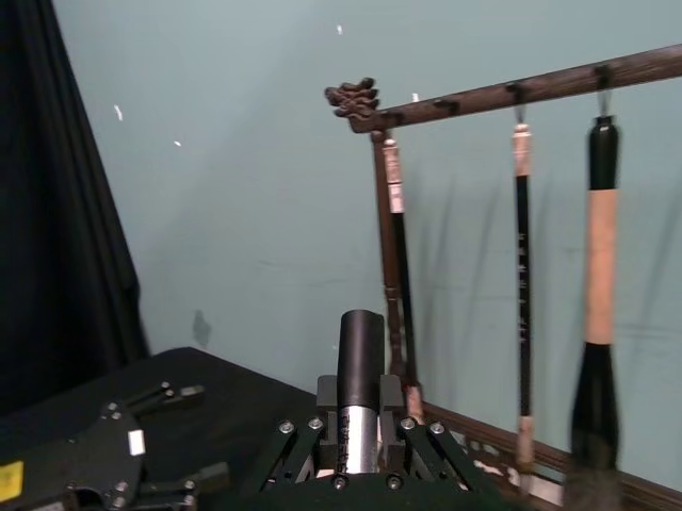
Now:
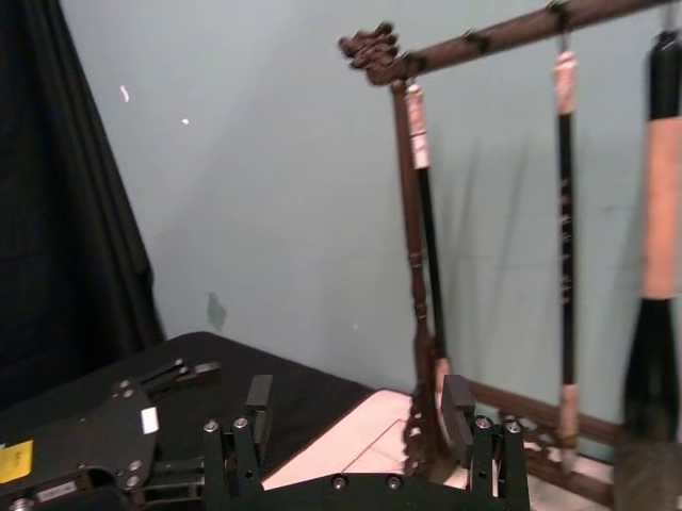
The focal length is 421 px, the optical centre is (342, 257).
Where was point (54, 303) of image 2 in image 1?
[39, 317]
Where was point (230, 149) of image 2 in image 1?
[220, 173]
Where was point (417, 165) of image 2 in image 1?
[393, 210]
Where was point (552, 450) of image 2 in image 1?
[512, 475]
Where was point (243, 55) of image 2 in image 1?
[236, 87]
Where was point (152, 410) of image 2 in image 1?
[139, 432]
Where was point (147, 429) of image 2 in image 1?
[134, 451]
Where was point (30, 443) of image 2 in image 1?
[20, 464]
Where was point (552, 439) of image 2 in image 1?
[512, 465]
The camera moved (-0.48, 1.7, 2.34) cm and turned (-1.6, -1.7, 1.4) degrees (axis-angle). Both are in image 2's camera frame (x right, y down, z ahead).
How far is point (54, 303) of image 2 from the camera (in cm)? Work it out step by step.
In image 1: (39, 317)
Lens distortion: small
With the camera's turn undone = (39, 317) rotated by (1.6, 1.7, -1.4) degrees = (60, 311)
Disparity in y = 311 - 303 = 8 px, too small to triangulate
Estimated depth: about 77.2 cm
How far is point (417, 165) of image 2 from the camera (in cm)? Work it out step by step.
In image 1: (393, 210)
Lens distortion: small
With the camera's turn undone = (393, 210) rotated by (1.6, 1.7, -1.4) degrees = (405, 196)
Disparity in y = 196 - 165 = 31 px
Pixels from centre = 196 - 257 = -61 px
Depth = (focal length * move down - pixels from centre * move ahead) / disparity = (421 * 1.7 - (-61) * 2.34) / 31 = (715.7 - (-142.74)) / 31 = 858.44 / 31 = 27.7 cm
